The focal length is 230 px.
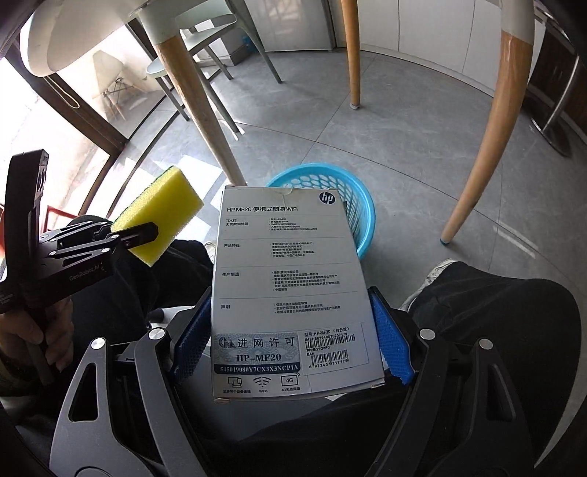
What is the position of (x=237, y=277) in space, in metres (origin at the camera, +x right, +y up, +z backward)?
(-0.025, -0.021, -0.102)

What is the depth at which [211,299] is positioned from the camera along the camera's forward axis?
0.315ft

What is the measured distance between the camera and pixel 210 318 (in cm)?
9.1

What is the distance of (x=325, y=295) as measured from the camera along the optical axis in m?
0.102

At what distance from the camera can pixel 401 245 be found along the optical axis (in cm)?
62.5

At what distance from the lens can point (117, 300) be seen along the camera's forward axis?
0.212 meters

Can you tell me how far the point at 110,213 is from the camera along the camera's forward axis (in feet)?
3.411

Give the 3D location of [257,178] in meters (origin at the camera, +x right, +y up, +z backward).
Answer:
(-0.130, 0.201, -0.828)

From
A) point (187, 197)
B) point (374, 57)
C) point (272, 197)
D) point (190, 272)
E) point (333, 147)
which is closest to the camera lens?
point (272, 197)

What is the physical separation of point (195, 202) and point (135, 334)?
18.9 centimetres

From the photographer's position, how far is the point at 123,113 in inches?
57.04

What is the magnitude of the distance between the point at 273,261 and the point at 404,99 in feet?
3.501

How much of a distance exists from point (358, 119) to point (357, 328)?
919 millimetres

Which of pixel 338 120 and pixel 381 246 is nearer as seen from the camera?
pixel 381 246

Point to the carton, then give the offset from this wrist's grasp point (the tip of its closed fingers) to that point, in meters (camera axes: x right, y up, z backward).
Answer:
[289,289], offset (-0.002, 0.010, 0.027)

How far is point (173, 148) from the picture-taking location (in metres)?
1.053

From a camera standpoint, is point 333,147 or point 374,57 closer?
point 333,147

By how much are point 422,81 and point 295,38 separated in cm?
79.5
